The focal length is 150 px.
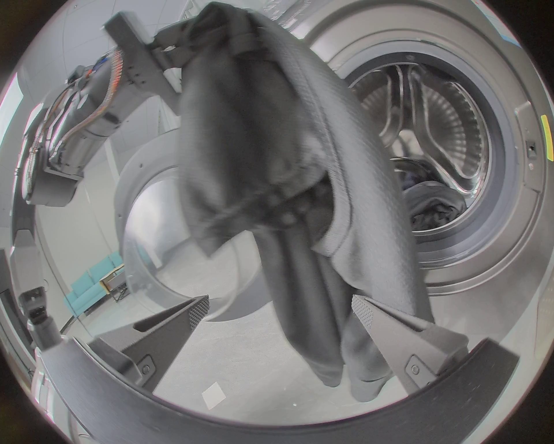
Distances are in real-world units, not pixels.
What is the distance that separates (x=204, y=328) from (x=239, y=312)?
20.76 inches

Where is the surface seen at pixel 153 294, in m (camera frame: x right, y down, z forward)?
(-0.307, 0.181, 0.281)

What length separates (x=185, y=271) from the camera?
288 millimetres

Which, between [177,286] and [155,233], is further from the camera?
[177,286]

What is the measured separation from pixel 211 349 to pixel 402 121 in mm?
1040

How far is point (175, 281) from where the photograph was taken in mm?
292

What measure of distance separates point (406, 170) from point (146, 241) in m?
0.70

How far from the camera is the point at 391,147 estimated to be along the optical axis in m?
0.34

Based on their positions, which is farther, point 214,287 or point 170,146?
point 214,287

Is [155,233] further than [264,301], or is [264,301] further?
[264,301]

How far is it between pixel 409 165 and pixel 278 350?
0.72m

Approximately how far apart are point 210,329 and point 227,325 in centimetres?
10.1

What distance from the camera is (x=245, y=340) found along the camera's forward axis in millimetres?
495

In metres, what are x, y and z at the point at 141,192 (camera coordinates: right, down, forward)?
(-0.274, -0.057, 0.233)

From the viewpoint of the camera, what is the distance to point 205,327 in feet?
2.05

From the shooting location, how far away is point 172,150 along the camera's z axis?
0.744 feet

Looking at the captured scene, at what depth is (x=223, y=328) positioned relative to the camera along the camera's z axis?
588 mm

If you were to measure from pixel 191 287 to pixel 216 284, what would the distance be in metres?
0.07

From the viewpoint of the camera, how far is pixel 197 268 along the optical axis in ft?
0.95

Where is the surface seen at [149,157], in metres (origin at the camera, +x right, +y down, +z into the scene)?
(-0.249, -0.123, 0.221)

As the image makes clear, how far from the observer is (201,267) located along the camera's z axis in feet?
0.94
